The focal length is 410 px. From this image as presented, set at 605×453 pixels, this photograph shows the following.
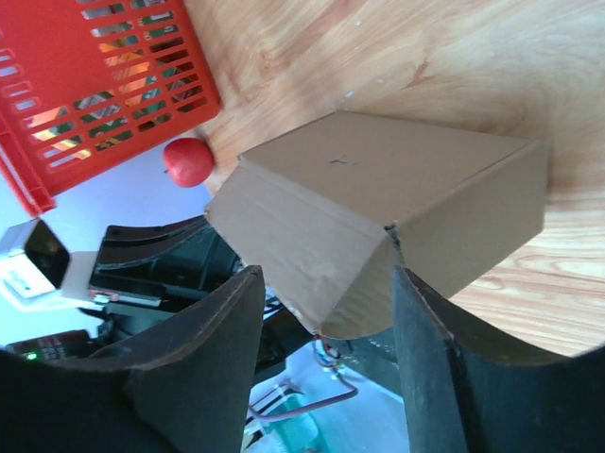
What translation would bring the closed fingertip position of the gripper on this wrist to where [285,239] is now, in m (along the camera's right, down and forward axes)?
(-0.011, -0.011, 0.042)

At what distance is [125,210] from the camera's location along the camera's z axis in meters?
0.766

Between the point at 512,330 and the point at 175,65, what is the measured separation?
1.460 ft

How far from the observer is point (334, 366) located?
0.599 metres

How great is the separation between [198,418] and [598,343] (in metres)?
0.240

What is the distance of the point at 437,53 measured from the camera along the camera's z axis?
0.225m

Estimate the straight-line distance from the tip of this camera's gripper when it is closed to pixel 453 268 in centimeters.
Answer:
7.0

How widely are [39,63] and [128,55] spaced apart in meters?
0.085

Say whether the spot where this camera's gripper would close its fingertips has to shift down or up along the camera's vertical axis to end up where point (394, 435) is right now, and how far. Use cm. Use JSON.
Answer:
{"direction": "down", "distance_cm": 26.4}

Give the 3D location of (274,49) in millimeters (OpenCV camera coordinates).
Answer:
(-25, -160, 366)

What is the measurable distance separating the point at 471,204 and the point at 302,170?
0.092 metres

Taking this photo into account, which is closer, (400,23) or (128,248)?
(400,23)

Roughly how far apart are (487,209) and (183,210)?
70.9cm

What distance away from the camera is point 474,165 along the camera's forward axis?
0.176 meters

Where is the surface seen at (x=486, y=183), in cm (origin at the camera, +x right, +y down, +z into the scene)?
(7.9, -1.8, 16.8)

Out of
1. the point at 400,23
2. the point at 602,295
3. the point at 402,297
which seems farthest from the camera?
the point at 400,23

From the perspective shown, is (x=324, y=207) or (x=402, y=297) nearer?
(x=402, y=297)

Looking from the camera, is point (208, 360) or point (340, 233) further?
point (340, 233)

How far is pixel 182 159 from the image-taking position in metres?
0.623

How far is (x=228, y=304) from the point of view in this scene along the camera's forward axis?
0.102m

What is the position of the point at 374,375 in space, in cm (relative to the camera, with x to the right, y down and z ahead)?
(8.9, 18.3, 49.4)

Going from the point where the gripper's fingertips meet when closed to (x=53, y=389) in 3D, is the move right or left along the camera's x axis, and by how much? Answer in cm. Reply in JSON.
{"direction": "left", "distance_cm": 2.8}

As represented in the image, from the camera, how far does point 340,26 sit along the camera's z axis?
0.925 feet

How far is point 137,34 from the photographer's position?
1.492 feet

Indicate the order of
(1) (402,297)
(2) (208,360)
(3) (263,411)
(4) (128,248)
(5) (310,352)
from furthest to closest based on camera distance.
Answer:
1. (3) (263,411)
2. (5) (310,352)
3. (4) (128,248)
4. (1) (402,297)
5. (2) (208,360)

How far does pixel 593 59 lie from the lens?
0.162 m

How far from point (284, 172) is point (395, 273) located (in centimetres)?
11.1
